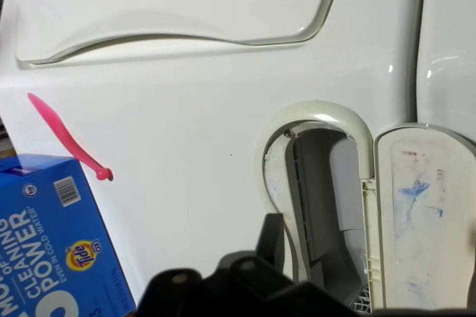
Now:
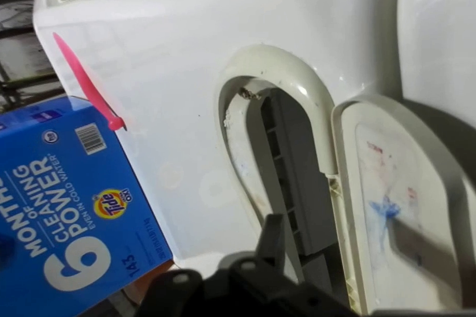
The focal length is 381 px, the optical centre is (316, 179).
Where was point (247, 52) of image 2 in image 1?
[299, 104]
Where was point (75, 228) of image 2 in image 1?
[47, 282]
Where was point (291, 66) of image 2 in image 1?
[342, 112]
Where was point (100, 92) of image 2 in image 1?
[82, 147]
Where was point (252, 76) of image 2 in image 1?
[308, 119]
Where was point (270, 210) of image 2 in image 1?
[294, 222]
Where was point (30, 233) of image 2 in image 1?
[3, 290]
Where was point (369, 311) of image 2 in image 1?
[387, 276]
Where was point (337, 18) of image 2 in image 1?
[379, 84]
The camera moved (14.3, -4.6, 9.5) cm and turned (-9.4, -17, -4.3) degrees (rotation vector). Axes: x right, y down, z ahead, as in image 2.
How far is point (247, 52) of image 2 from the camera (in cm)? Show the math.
Same point in image 1: (299, 104)
Lens distortion: small
Without the rotation = (299, 104) rotated by (9.4, 17, 4.3) degrees = (425, 35)
Disparity in x = 425 - 247 = 178 px
Pixels from centre = 425 - 316 = 109 px
Depth = (focal length × move right - pixels from centre × move ahead) / disparity = (381 × 14.3 - 109 × 9.5) / 178 = (5448.3 - 1035.5) / 178 = 4412.8 / 178 = 24.8 cm
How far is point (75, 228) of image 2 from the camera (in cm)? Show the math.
Same point in image 1: (47, 282)
Lens distortion: small
Without the rotation = (47, 282) rotated by (9.4, 17, 4.3) degrees = (191, 194)
Disparity in x = 191 - 75 = 116 px
Pixels from centre = 191 - 316 = -125 px
Depth = (focal length × move right - pixels from centre × move ahead) / disparity = (381 × 14.3 - (-125) × 9.5) / 116 = (5448.3 - (-1187.5)) / 116 = 6635.8 / 116 = 57.2 cm
